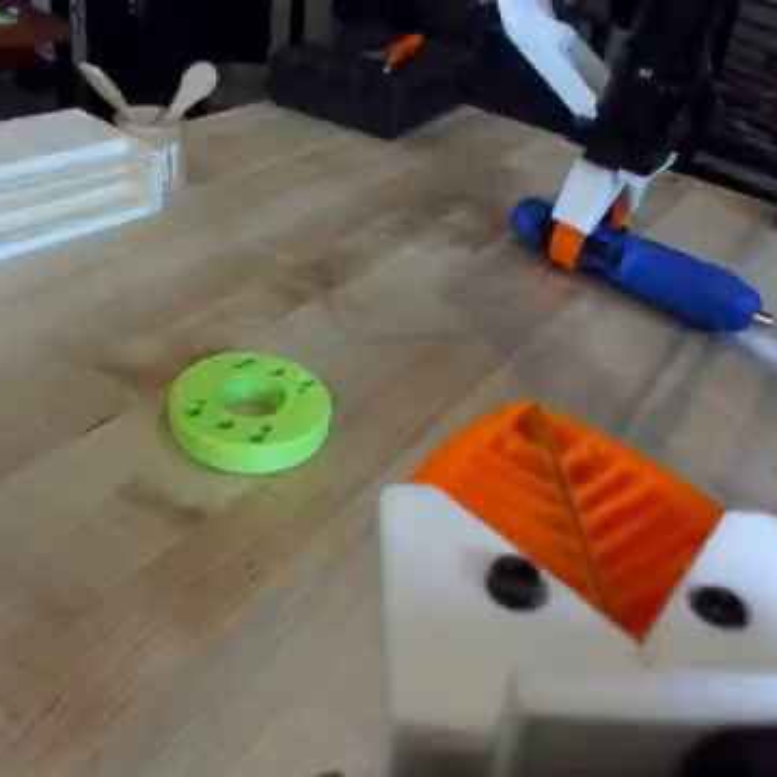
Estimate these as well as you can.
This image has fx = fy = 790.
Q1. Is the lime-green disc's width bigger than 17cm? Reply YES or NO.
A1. NO.

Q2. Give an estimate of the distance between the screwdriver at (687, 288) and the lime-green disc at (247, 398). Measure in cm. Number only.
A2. 36.1

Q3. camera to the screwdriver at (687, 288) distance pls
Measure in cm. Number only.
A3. 60.1

